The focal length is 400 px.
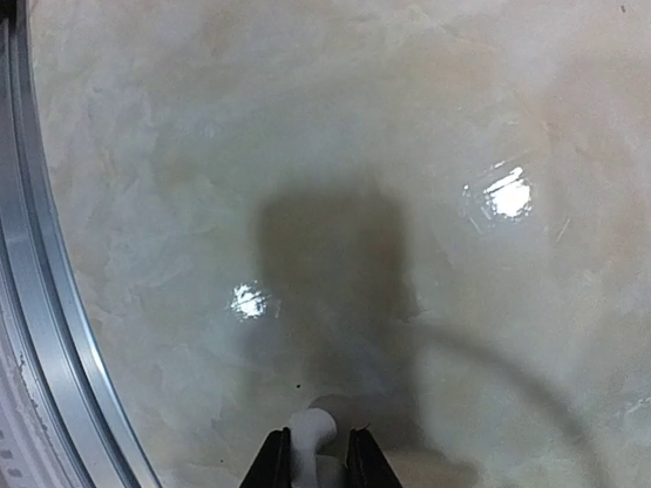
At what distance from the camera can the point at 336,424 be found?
9.9 cm

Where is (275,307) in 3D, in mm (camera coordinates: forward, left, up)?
(102, 13, -17)

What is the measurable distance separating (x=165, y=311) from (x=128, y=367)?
0.027 meters

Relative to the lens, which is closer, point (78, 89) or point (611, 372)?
point (611, 372)

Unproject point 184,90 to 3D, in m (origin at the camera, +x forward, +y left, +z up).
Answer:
(0.107, 0.041, 0.045)

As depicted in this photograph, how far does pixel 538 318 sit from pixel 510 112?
50mm

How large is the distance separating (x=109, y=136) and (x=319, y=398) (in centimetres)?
10.4

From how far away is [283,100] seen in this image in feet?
0.328

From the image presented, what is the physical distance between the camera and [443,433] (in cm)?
9.3

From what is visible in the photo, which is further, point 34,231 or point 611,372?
point 34,231

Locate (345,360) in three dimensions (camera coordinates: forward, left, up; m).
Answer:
(0.098, -0.005, -0.029)

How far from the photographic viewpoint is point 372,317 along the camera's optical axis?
0.316 feet

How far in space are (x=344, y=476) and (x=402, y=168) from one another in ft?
0.252

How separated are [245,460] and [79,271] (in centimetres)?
8.4

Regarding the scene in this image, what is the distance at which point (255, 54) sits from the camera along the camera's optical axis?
0.102 m

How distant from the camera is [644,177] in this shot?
0.256 ft

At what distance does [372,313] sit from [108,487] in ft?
0.424

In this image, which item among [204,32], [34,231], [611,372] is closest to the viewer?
[611,372]

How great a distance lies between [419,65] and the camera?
0.299 ft

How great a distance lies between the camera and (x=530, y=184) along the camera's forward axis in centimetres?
8.6

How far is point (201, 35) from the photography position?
106 millimetres

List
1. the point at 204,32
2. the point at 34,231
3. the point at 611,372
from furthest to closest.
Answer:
the point at 34,231 → the point at 204,32 → the point at 611,372

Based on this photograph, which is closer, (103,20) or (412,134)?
(412,134)
